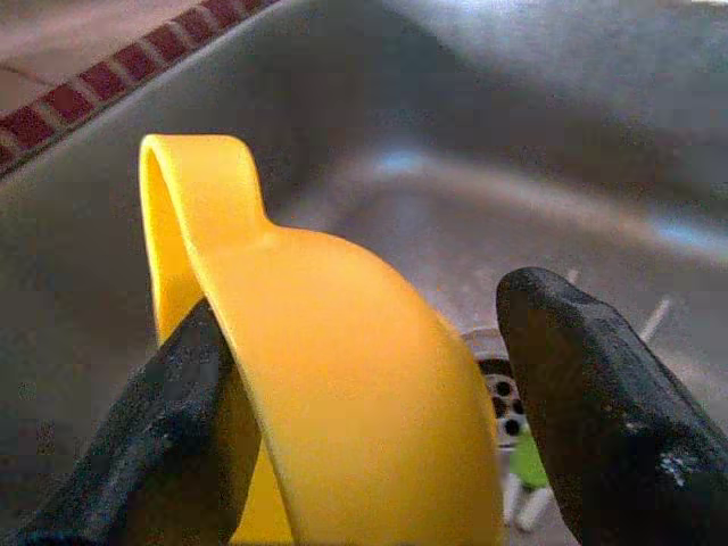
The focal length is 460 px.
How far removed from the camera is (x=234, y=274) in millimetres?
76

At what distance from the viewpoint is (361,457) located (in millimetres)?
62

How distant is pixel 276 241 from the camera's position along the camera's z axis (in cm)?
8.7

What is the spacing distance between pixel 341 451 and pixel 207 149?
6.3 cm

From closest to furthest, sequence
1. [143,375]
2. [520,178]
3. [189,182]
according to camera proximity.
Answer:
[143,375]
[189,182]
[520,178]

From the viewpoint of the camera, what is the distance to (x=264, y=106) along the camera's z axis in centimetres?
27.9

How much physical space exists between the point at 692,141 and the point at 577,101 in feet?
0.188

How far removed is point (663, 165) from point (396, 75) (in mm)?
160

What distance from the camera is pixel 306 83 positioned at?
0.287 metres

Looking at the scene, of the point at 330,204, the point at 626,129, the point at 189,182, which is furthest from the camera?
the point at 330,204

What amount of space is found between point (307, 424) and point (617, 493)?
1.68 inches

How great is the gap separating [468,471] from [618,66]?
8.63 inches

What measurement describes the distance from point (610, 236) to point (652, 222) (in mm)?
24

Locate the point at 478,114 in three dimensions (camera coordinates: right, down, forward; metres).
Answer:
(0.072, -0.093, 0.278)

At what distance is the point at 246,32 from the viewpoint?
25.5 cm

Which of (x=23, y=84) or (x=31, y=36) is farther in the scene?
(x=31, y=36)

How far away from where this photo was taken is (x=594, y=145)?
0.251 metres

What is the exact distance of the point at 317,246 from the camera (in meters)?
0.089

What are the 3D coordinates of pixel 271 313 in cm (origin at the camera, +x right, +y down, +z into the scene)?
(-1.4, 0.7, 7.1)

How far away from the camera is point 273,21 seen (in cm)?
26.1

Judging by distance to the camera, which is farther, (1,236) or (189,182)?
(1,236)

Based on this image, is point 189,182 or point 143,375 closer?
point 143,375

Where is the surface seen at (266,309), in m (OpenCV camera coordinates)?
(-0.015, 0.007, 0.071)
